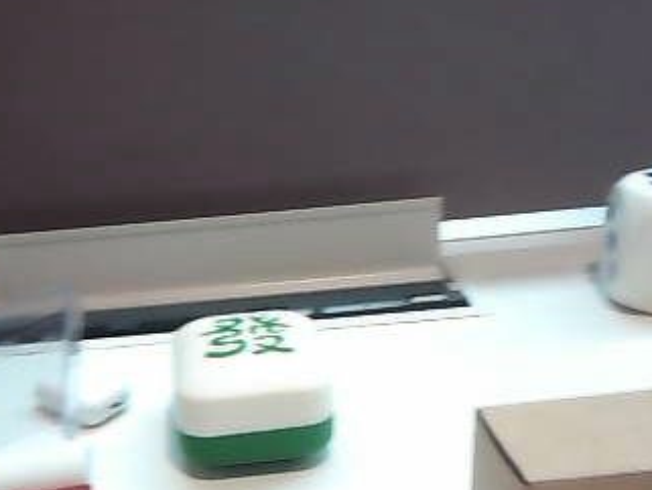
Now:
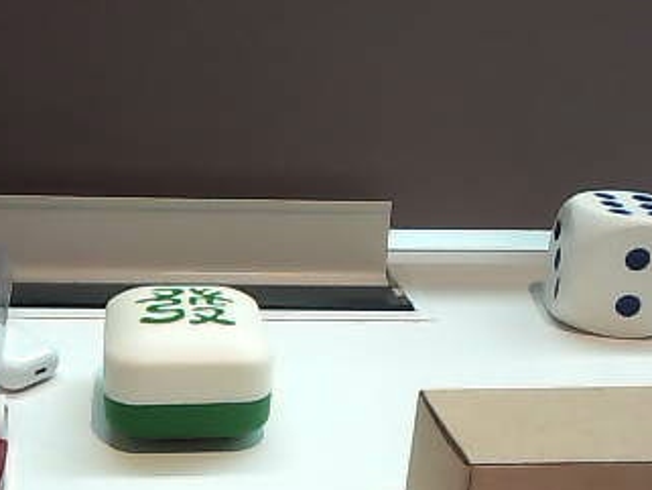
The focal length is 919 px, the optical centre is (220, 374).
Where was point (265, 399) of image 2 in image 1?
[327, 421]
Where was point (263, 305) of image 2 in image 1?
[321, 315]
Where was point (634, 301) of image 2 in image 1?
out of view
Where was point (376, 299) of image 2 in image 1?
[432, 296]
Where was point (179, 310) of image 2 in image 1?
[241, 341]
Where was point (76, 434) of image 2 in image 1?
[153, 464]
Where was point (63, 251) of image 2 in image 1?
[126, 277]
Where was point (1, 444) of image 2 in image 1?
[84, 489]
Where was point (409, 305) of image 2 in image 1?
[464, 301]
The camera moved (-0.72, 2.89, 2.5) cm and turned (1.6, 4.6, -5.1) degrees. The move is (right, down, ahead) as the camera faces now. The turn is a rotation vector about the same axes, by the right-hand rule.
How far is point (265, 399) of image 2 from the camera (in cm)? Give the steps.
In image 1: (327, 421)
Lens distortion: small
Corrected for the turn = (327, 421) rotated by (-1.6, -4.6, 5.1) degrees = (247, 452)
Parallax in y = 452 - 399 = 53 px
Pixels from centre = 452 - 374 = 78 px
Depth = (focal length × move down - pixels from centre × move ahead) / parallax = (919 × 2.89 - 78 × 2.5) / 53 = (2655.91 - 195) / 53 = 2460.91 / 53 = 46.4 cm
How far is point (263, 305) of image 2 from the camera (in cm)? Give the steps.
In image 1: (321, 315)
Lens distortion: small
Corrected for the turn = (321, 315) rotated by (-1.6, -4.6, 5.1) degrees = (250, 347)
Parallax in y = 347 - 305 = 42 px
Pixels from centre = 347 - 374 = -27 px
Depth = (focal length × move down - pixels from centre × move ahead) / parallax = (919 × 2.89 - (-27) × 2.5) / 42 = (2655.91 - (-67.5)) / 42 = 2723.41 / 42 = 64.8 cm
